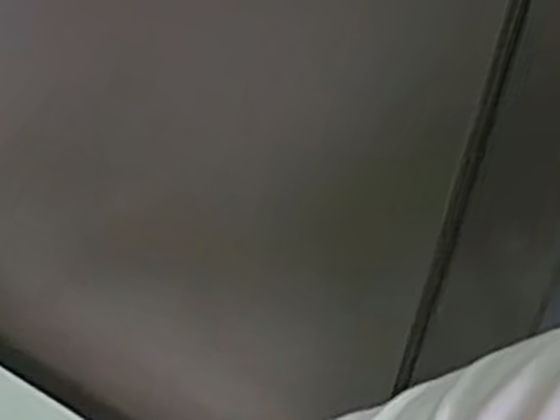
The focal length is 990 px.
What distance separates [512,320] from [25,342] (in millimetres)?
626

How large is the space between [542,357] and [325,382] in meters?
0.610

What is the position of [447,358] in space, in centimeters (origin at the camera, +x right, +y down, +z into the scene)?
(21.2, 19.0, 127.2)

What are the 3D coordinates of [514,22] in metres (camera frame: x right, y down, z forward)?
(0.125, -0.100, 0.548)

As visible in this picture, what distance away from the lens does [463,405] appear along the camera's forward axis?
278 millimetres

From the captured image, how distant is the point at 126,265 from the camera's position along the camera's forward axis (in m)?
0.892

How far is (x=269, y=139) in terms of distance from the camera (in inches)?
29.45

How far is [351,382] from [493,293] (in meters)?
0.405

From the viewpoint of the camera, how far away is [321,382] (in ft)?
2.852

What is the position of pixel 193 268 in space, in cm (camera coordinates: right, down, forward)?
(-8.0, 5.4, 90.0)

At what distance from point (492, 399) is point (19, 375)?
0.673 metres

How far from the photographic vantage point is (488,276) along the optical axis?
1190mm

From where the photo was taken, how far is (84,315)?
3.063ft

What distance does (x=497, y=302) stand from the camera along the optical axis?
4.067ft

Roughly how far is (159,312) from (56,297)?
0.327ft

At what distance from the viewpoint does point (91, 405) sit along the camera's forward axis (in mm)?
876

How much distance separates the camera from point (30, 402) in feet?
2.751
